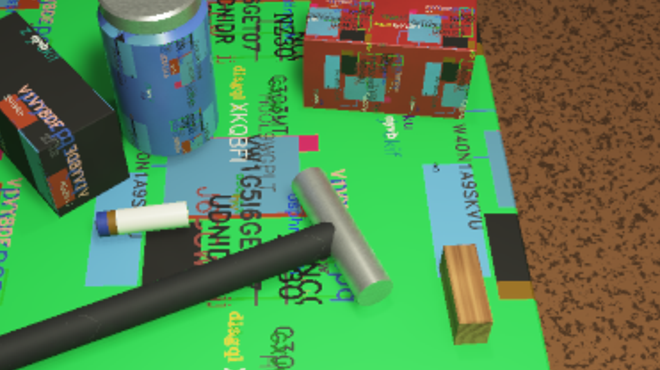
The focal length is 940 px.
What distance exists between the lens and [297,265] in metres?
0.643

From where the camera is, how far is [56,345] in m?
0.588

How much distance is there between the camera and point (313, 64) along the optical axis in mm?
727

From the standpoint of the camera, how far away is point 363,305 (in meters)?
0.632

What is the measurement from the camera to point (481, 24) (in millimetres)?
1831

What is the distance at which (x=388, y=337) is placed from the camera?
2.036 feet

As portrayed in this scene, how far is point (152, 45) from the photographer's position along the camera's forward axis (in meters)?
0.636
